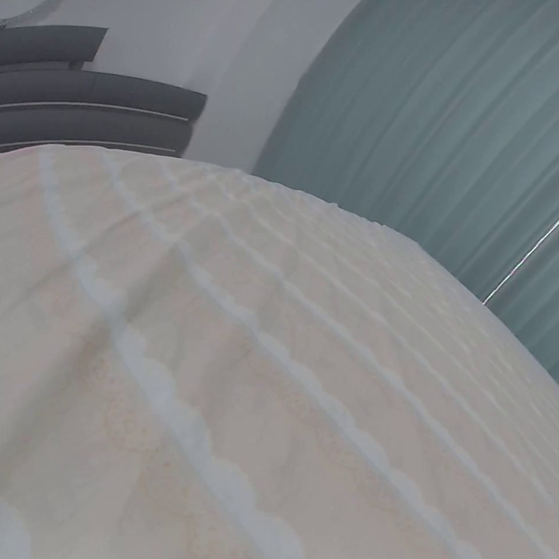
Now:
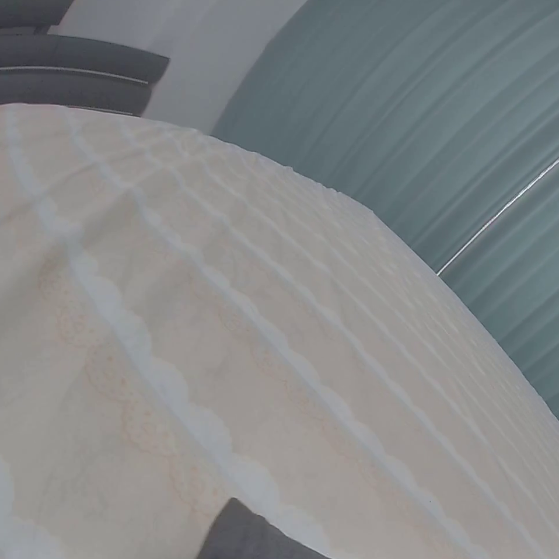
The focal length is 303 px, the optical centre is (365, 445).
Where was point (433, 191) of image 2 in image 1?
[476, 219]
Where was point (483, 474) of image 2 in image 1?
[548, 540]
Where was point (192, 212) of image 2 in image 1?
[243, 266]
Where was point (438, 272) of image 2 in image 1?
[486, 302]
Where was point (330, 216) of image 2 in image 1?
[379, 255]
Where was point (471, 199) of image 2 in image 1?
[514, 224]
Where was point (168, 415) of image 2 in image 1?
[236, 529]
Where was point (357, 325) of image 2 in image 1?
[419, 385]
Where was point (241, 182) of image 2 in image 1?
[290, 226]
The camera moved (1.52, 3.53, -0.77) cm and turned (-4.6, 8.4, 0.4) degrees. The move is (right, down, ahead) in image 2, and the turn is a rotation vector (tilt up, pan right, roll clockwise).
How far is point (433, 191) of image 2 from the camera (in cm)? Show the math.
Same point in image 1: (476, 219)
Lens distortion: too large to triangulate
Depth ≈ 104.5 cm
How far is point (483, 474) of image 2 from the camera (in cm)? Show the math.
Same point in image 1: (548, 540)
Lens distortion: too large to triangulate
Depth ≈ 26.8 cm
